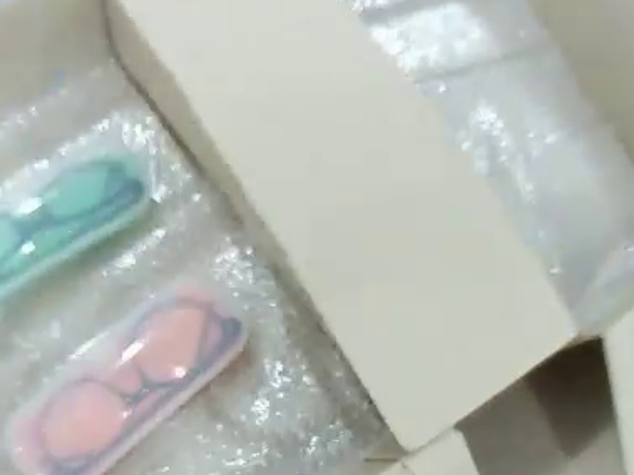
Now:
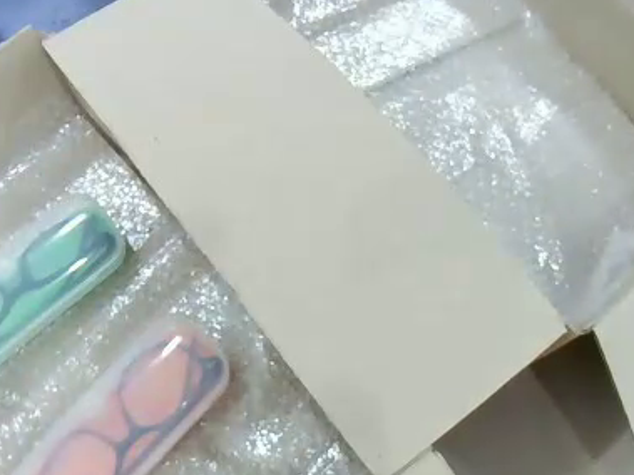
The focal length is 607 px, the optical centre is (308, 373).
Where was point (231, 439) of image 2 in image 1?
[239, 403]
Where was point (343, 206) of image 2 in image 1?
[388, 191]
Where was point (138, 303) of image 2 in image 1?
[156, 256]
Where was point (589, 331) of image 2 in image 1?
[596, 338]
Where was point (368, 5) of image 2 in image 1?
[404, 7]
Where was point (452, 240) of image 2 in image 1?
[485, 237]
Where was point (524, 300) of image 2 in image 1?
[544, 301]
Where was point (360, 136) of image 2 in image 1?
[411, 128]
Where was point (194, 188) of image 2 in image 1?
[250, 149]
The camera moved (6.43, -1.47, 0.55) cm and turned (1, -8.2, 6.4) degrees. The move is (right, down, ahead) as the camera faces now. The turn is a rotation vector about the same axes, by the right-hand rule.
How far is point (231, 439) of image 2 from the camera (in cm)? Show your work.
Same point in image 1: (239, 403)
Lens distortion: small
Corrected for the turn = (239, 403) rotated by (-1, 8.2, -6.4) degrees = (330, 416)
Disparity in x = 330 - 231 = 99 px
Pixels from centre = 330 - 308 = 22 px
Depth = (focal length · move right - pixels from centre · move ahead) / disparity = (607 · 6.43 - 22 · 0.55) / 99 = (3903.01 - 12.1) / 99 = 3890.91 / 99 = 39.3 cm
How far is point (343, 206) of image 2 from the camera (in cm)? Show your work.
Same point in image 1: (388, 191)
Lens distortion: too large to triangulate
Depth by eye ≈ 33.2 cm
